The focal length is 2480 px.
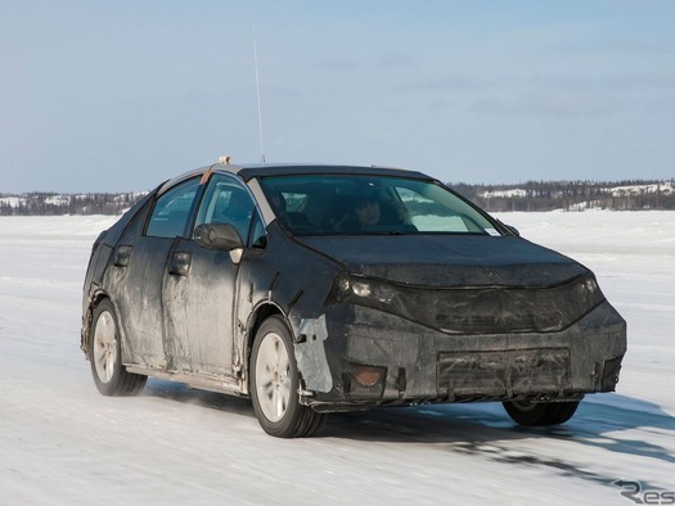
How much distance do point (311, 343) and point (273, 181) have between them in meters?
2.47

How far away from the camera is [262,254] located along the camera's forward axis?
14.0 metres

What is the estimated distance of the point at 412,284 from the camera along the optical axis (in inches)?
503

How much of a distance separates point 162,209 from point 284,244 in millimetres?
3193

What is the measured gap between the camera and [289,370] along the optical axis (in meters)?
13.1

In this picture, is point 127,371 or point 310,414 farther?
point 127,371

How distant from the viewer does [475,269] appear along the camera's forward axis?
13061 millimetres

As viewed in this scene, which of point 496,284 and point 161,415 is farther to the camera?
point 161,415

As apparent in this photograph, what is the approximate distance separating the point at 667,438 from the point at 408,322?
1.78 meters

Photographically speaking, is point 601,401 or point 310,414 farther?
point 601,401

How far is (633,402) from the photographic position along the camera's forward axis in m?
16.1

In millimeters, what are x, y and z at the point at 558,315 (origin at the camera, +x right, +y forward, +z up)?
(1167, 13106, -329)

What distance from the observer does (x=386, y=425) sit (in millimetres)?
14457

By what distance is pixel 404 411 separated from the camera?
50.9ft

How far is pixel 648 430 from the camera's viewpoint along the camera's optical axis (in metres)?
13.9

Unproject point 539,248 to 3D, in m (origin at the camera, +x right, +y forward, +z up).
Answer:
(1.16, 14.28, 0.03)

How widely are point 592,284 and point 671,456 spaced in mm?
1434

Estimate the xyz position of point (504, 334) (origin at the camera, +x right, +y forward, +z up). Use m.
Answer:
(0.86, 12.74, -0.42)

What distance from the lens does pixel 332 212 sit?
14.6 meters

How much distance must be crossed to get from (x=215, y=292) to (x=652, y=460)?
11.1ft

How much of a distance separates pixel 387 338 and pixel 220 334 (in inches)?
82.9
